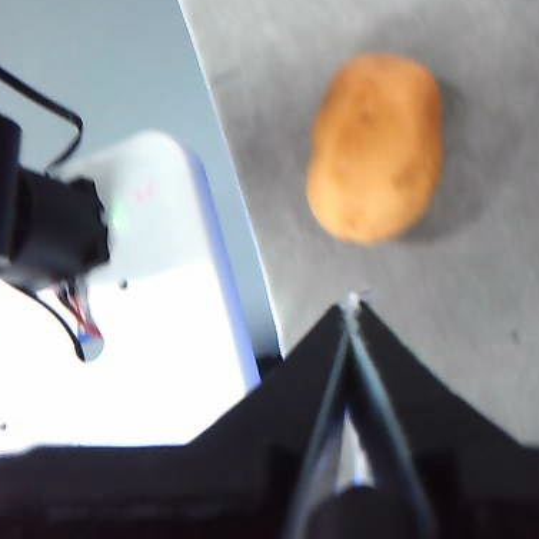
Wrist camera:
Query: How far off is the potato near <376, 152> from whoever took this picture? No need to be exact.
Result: Its depth is about 28 centimeters.
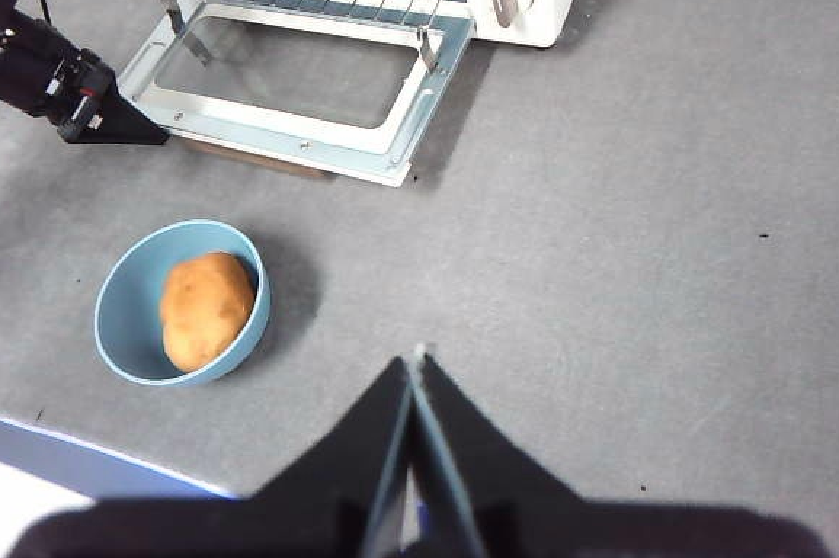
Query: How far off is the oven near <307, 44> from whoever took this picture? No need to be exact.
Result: Its depth is about 62 centimeters.
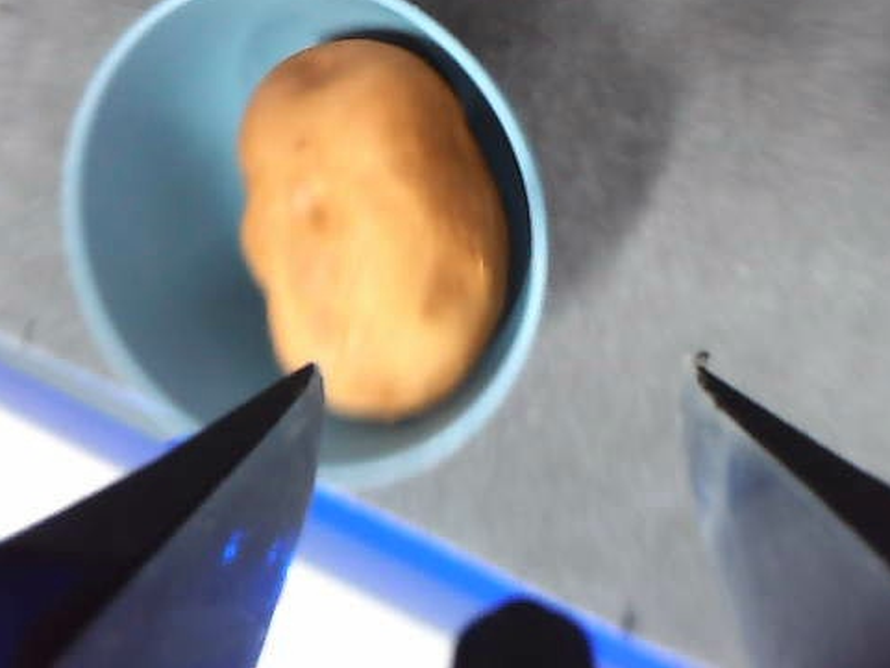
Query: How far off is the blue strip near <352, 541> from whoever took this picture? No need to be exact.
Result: Its depth is about 28 centimeters.
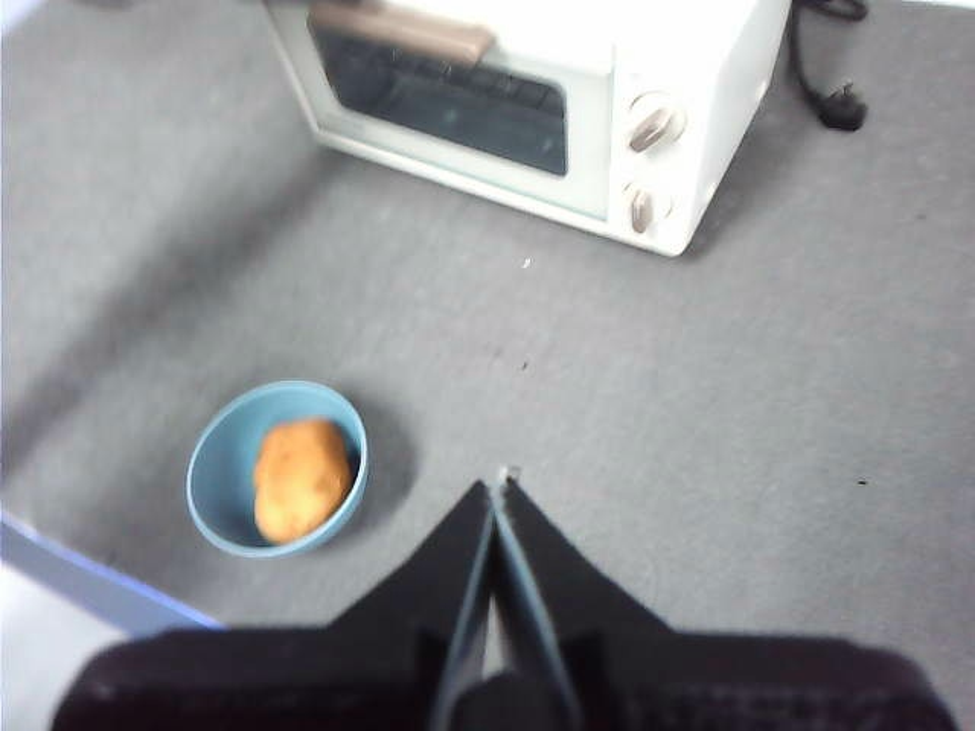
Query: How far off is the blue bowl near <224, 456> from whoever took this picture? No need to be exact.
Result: Its depth is about 49 centimeters.
